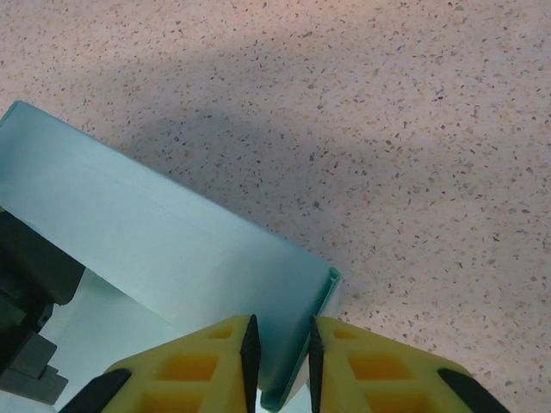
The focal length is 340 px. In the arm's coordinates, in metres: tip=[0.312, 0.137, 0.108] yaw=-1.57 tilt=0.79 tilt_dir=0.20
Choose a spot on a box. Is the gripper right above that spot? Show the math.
Box: at (172, 232)
Going straight down, the gripper lands at: (283, 334)
Offset right in the picture ~ -0.037 m
Offset up in the picture ~ 0.031 m
Picture right, in the arm's axes = (cos(yaw), sin(yaw)) = (cos(-1.57), sin(-1.57)) = (0.001, -1.000)
Picture up, in the arm's axes = (-sin(yaw), cos(yaw)) = (1.000, 0.001)
Move = offset right * picture right + offset up * picture up = -0.037 * (0.001, -1.000) + 0.031 * (1.000, 0.001) = (0.031, 0.037) m
New position = tip + move = (0.312, 0.137) + (0.031, 0.037) = (0.343, 0.174) m
Distance to move = sqrt(0.031**2 + 0.037**2) = 0.048 m
Lined up (within 0.02 m)? 0.048 >= 0.02, so no
